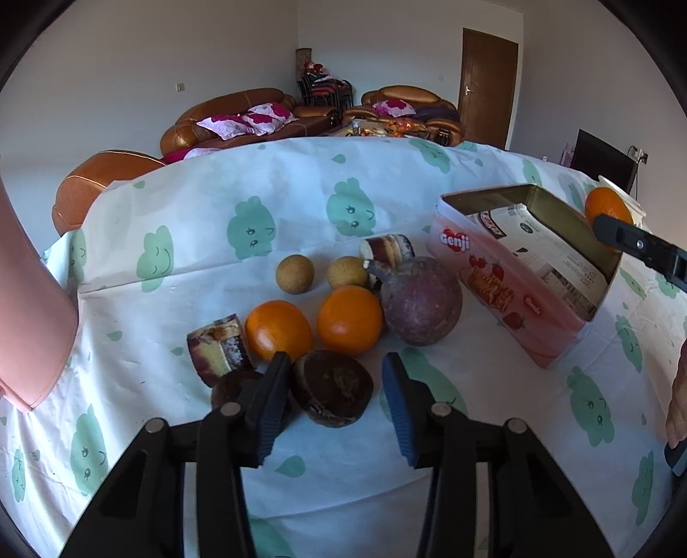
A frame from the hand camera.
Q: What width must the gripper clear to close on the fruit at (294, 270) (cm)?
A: 2.5 centimetres
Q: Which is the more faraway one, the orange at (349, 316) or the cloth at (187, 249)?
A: the cloth
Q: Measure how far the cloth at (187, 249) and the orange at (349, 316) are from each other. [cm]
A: 16.4 centimetres
